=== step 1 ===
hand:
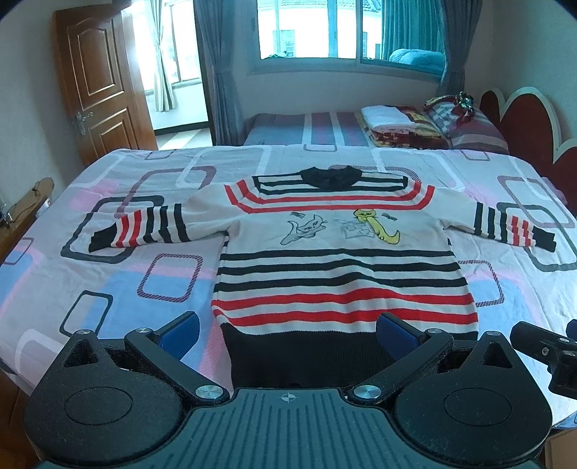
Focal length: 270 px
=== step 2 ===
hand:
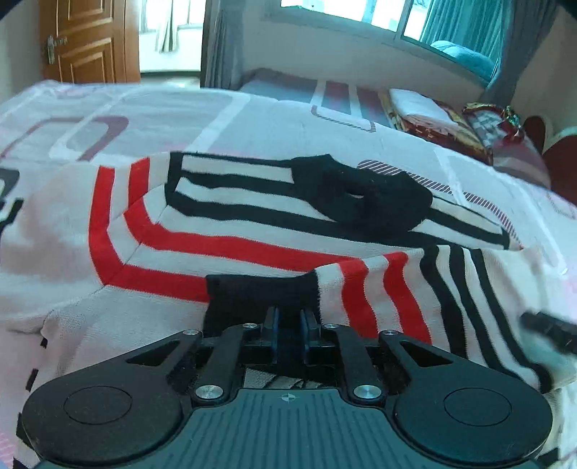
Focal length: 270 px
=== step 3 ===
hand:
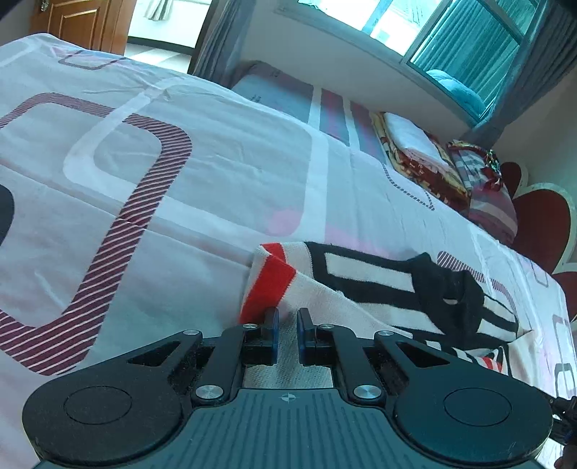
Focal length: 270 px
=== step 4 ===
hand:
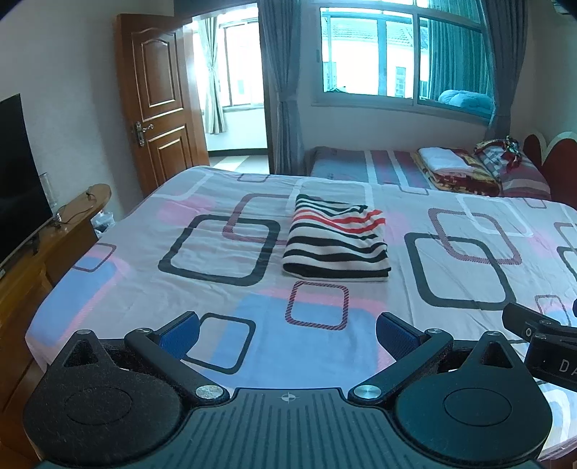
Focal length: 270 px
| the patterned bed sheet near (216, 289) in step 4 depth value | 54 centimetres |
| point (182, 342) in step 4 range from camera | 12 centimetres |
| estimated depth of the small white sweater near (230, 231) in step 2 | 20 centimetres |
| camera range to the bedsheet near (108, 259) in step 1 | 49 centimetres |
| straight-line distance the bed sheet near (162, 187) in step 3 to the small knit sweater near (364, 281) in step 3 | 18 centimetres |
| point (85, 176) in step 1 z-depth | 74 centimetres |
